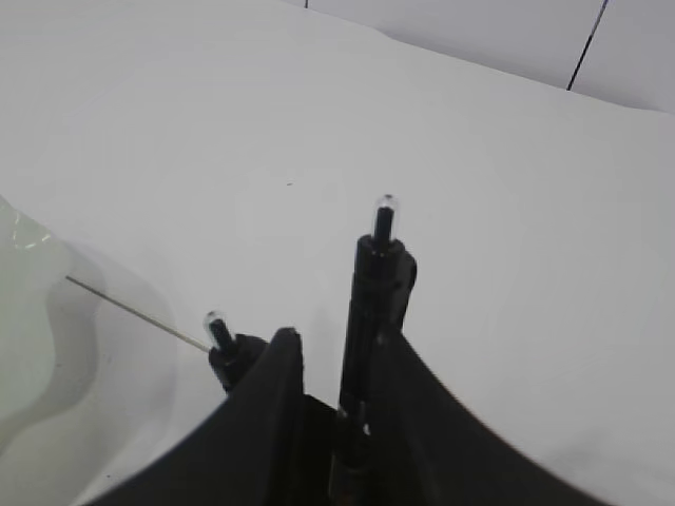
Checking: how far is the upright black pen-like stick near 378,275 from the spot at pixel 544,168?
431 millimeters
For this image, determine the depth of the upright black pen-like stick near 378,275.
117 millimeters
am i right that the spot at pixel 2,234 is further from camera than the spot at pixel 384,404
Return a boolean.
true
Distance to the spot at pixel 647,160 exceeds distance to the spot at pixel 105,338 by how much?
254 millimeters
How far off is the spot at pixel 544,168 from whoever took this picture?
499 millimeters
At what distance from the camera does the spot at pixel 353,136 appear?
500 millimeters
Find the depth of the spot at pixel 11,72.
515 millimeters
